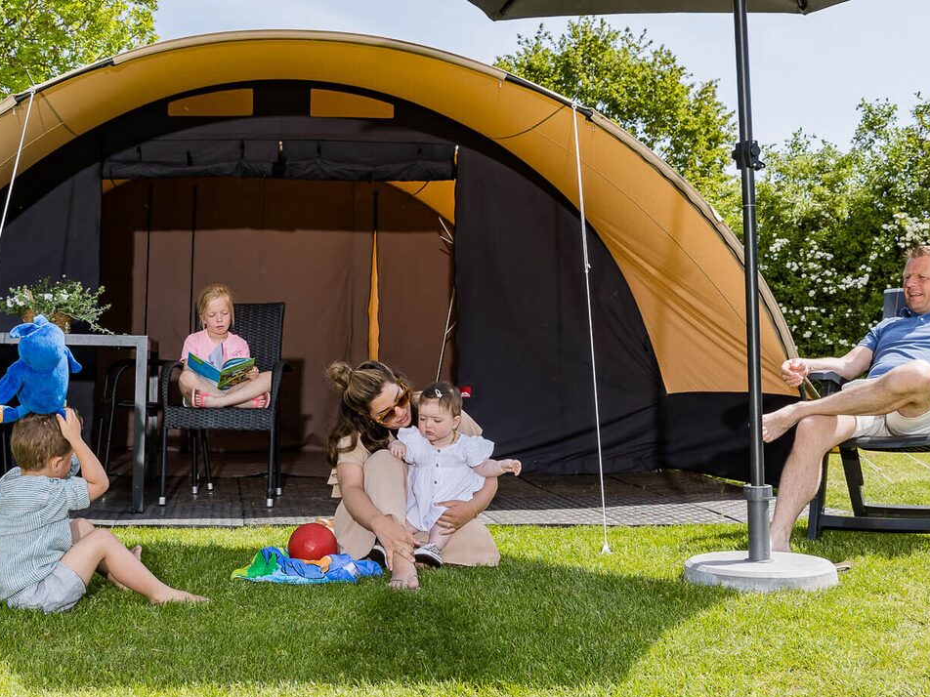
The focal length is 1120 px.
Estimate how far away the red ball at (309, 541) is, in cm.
324.0
